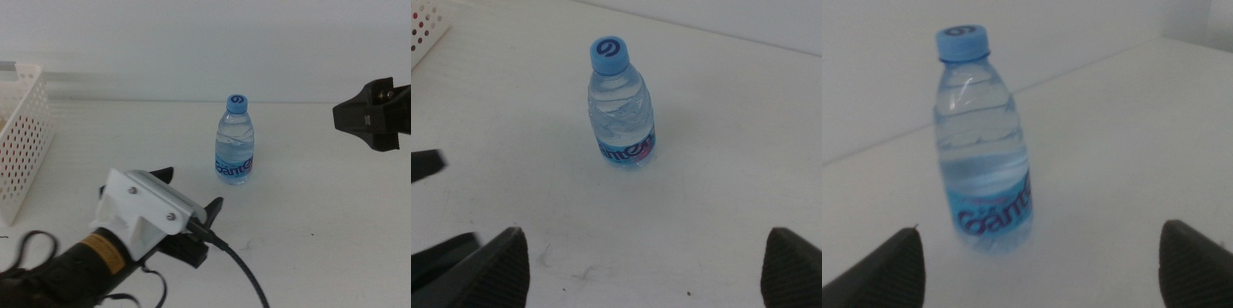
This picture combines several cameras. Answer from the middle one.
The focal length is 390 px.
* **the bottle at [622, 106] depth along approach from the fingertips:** 24.4cm.
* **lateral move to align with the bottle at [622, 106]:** 0.8cm to the left.
